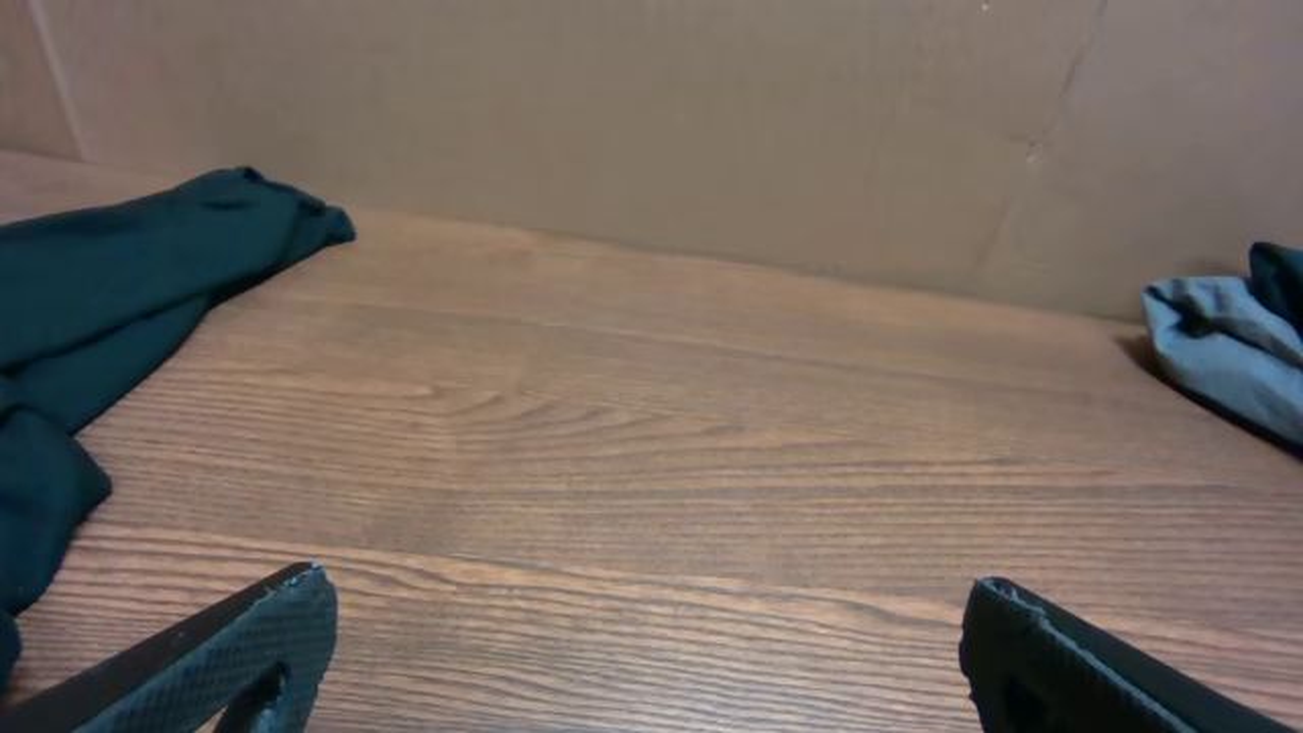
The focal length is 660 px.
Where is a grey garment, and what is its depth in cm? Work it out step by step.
Pixel: (1228, 347)
Opposite edges: (1208, 397), (1258, 301)
Apparent size = √((1258 - 1208)² + (397 - 301)²) = 108 px
Physical size ≈ 8.9 cm
Depth = focal length × physical size / apparent size = 660 × 8.9 / 108 = 54.4 cm
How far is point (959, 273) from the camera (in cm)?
65.3
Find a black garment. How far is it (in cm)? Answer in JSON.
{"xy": [119, 271], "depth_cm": 38.0}
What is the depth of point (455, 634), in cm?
25.8
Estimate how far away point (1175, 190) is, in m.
0.616
